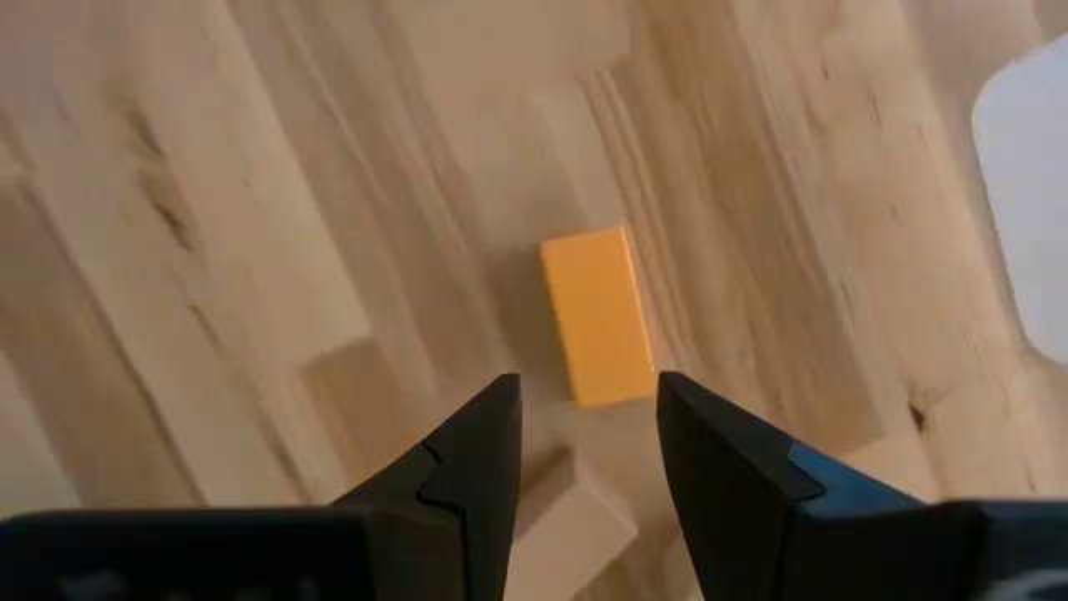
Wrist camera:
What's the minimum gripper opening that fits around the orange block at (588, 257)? 2.8 cm.
